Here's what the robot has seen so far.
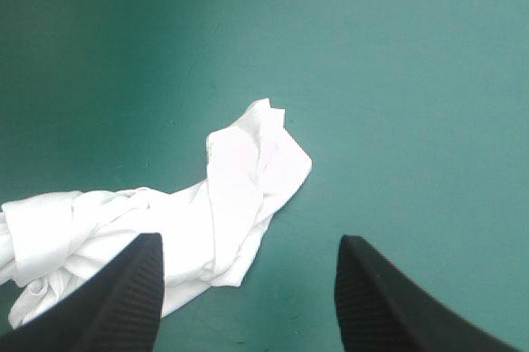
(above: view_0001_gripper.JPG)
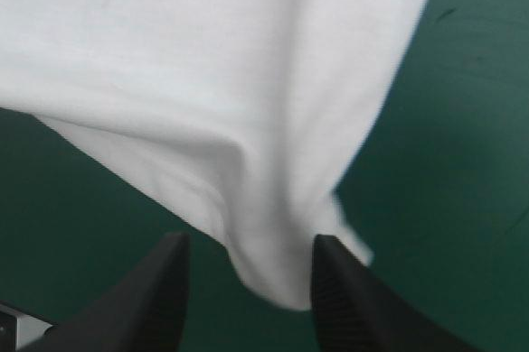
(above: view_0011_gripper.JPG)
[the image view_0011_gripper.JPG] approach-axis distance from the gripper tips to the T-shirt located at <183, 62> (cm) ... 6
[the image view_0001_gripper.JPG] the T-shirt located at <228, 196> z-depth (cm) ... 34
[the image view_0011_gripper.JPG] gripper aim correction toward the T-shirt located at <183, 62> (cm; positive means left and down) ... +2, -5
